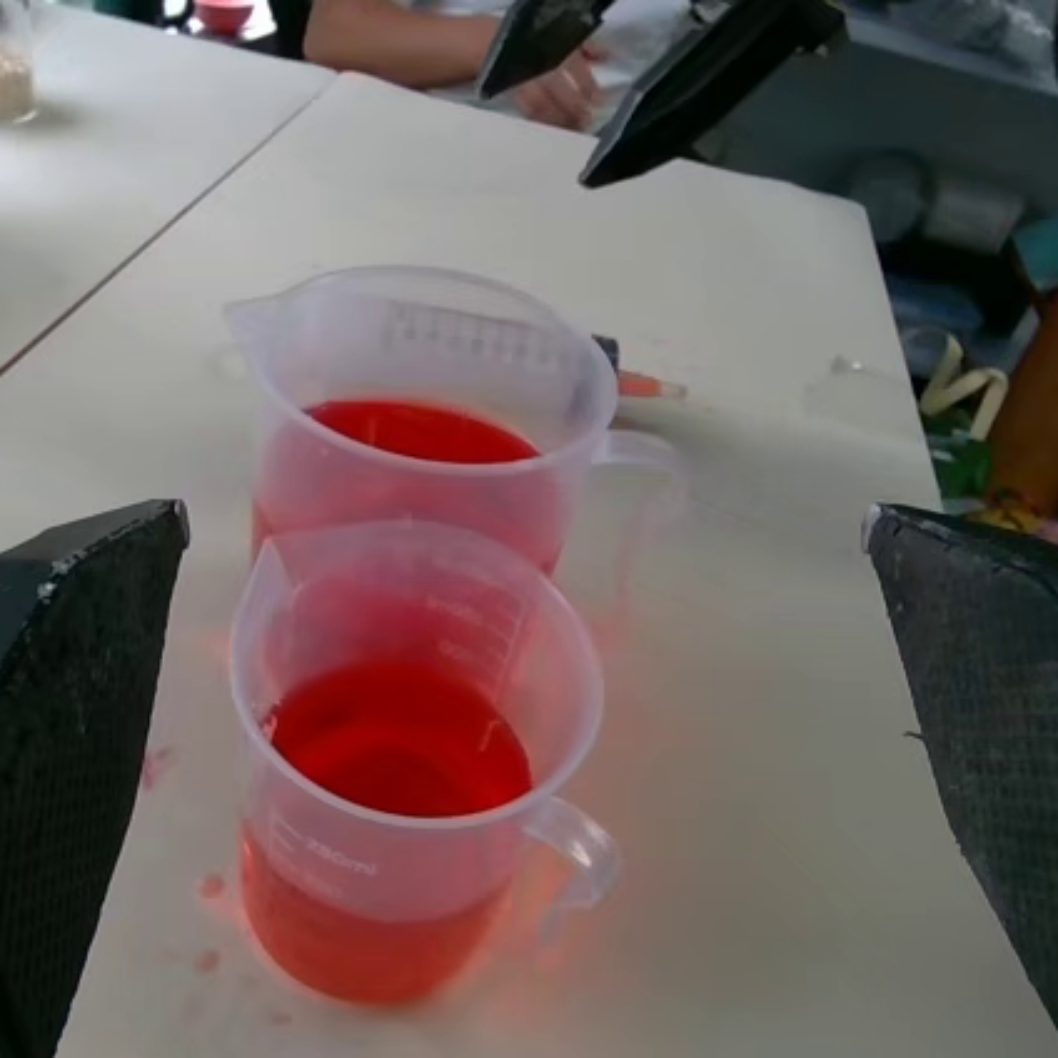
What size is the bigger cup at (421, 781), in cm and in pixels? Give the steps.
Real size ≈ 10.8 cm
Endpoints: (398, 521), (440, 983)
Size in the image = √((440 - 398)² + (983 - 521)²) = 464 px
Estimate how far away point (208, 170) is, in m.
0.551
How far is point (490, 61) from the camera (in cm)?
32.2
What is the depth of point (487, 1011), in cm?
22.9
